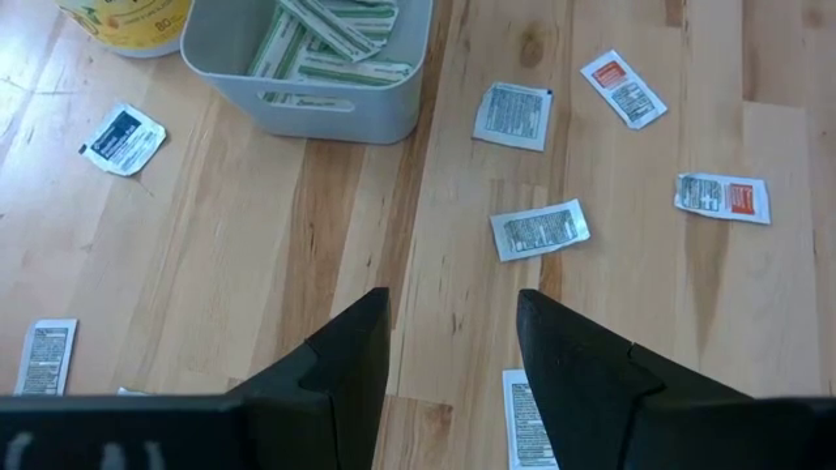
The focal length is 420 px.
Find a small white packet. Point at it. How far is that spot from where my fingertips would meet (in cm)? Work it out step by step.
Where the fingertips would meet: pixel (460, 311), depth ≈ 11.0 cm
Small white packet: pixel (719, 196), depth ≈ 28.7 cm
Ahead = object depth - fingertip depth = 28.7 - 11.0 = 17.7 cm
Right of the fingertips ≈ 19.4 cm
Down from the fingertips ≈ -4.7 cm
Total distance = sqrt(ahead^2 + right^2 + down^2) = sqrt(17.7^2 + 19.4^2 + (-4.7)^2) = 26.7 cm
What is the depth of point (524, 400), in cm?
26.0
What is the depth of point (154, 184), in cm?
30.4
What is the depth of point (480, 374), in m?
0.265
